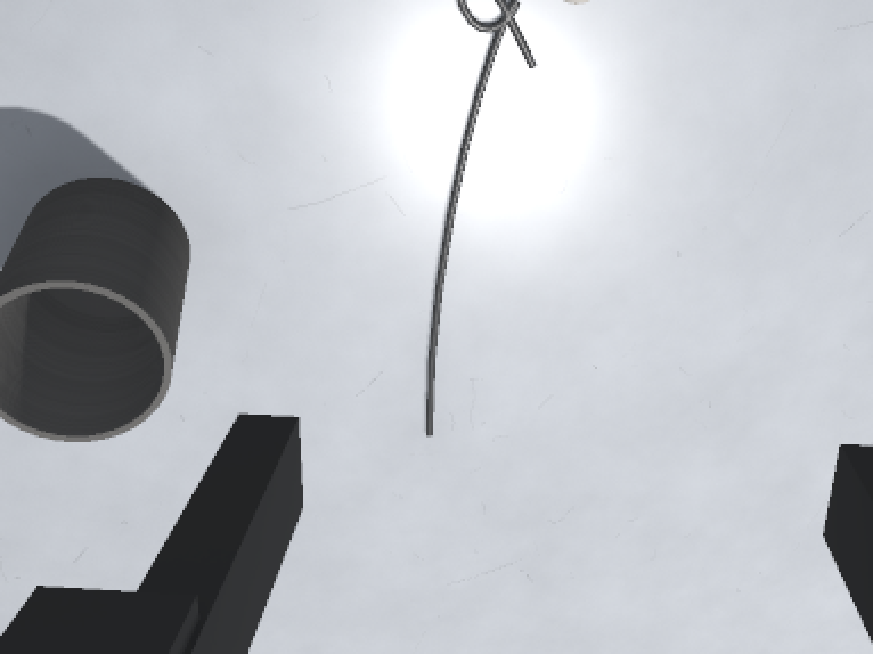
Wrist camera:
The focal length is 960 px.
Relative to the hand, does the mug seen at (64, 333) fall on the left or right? Left
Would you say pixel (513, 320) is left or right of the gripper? Left
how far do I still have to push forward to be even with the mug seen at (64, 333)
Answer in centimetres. 23.4 centimeters
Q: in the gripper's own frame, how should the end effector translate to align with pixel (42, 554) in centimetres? 27.0 centimeters to the left, 23.7 centimeters down
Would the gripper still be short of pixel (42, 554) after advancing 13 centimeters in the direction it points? Yes
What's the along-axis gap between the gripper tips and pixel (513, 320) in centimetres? 31.3 centimeters
